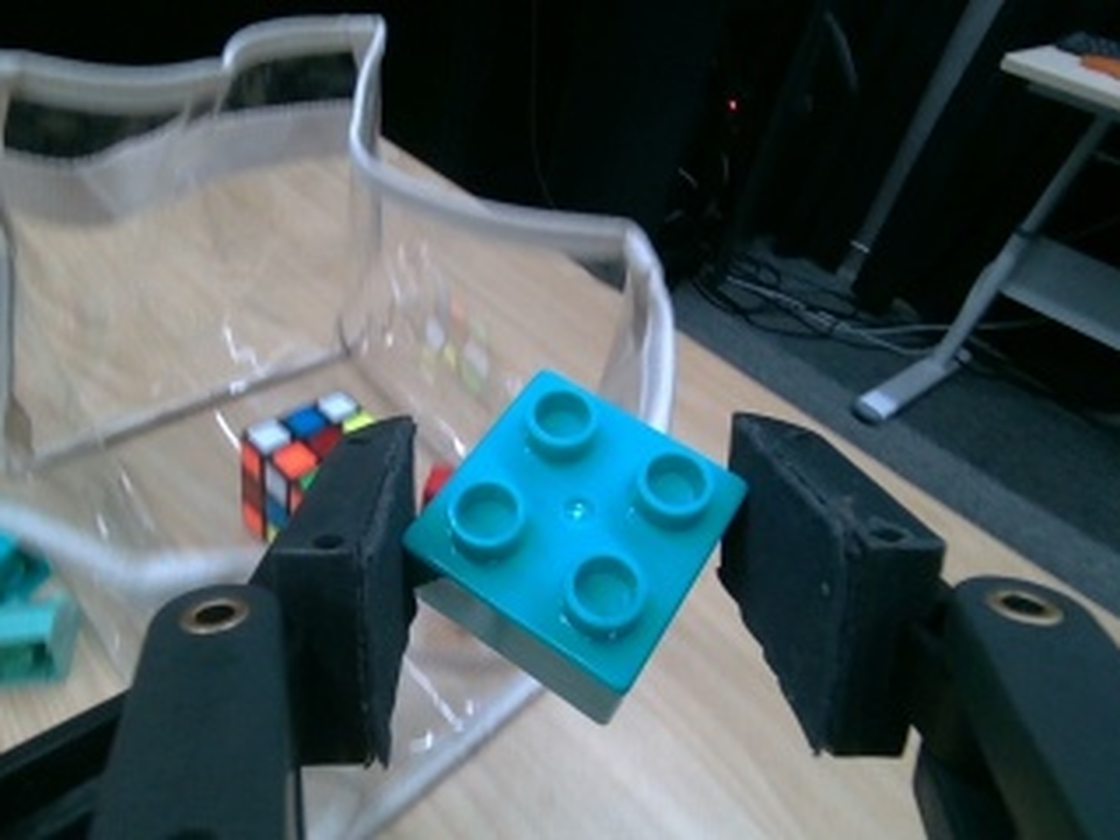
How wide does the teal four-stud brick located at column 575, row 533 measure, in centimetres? roughly 3 cm
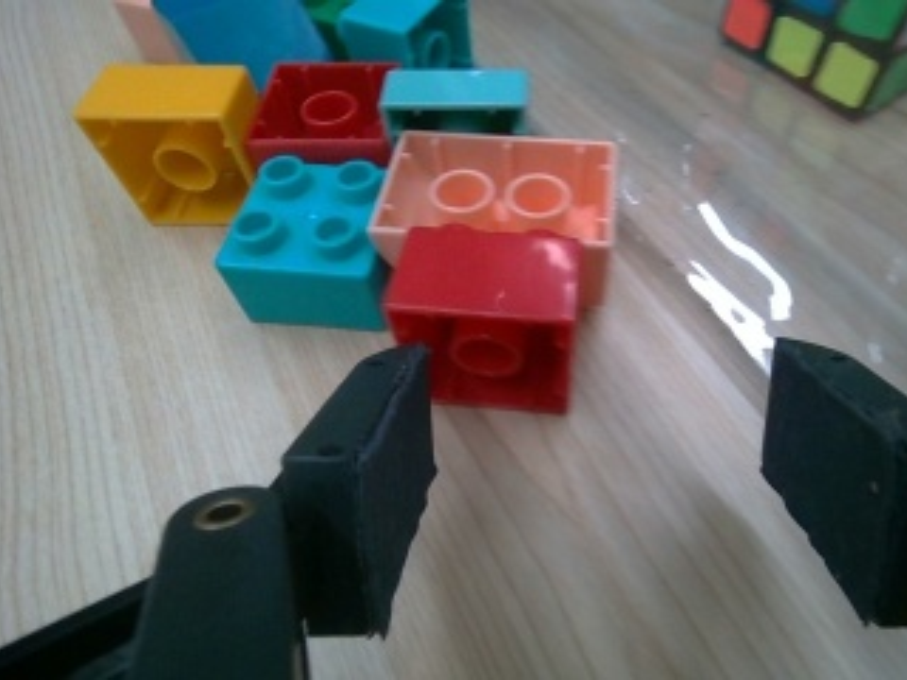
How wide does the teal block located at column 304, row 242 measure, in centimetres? roughly 3 cm
